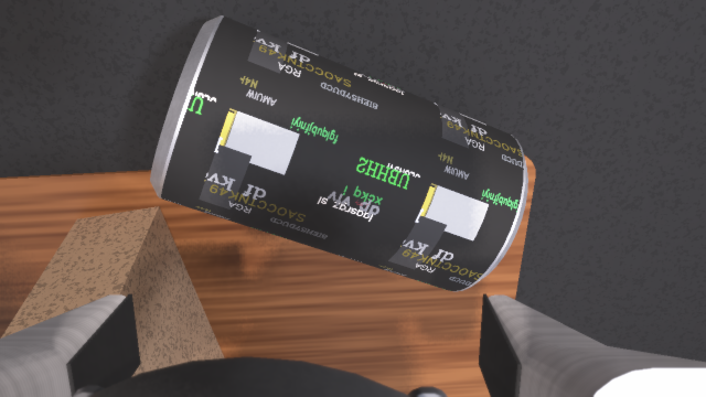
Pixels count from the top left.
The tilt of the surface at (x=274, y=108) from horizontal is 41 deg.
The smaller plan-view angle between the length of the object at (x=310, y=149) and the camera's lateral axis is 24 deg.
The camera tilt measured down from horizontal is 56 deg.
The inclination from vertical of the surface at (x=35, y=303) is 0 deg.
